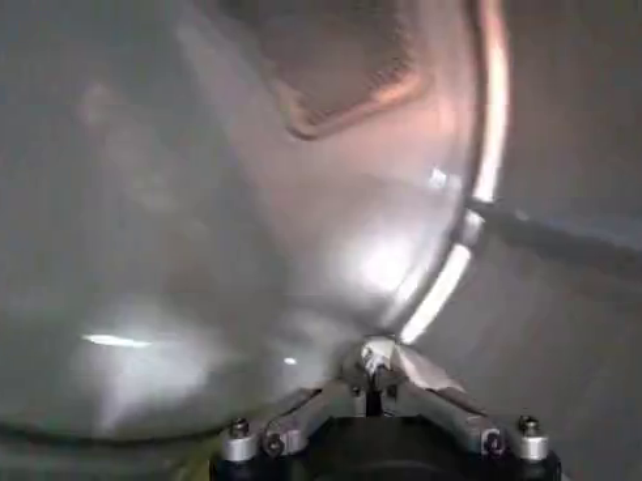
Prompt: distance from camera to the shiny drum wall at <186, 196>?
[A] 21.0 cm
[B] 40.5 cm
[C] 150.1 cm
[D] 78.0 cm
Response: B

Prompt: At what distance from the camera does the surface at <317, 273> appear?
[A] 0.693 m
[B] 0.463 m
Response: B

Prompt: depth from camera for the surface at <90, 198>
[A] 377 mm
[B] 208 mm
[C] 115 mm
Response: A

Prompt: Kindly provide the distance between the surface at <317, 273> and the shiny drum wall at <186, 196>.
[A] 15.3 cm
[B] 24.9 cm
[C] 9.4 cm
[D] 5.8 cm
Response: A

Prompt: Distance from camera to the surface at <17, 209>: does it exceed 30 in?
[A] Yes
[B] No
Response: B

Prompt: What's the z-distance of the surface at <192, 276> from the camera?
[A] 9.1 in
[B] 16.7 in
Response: B

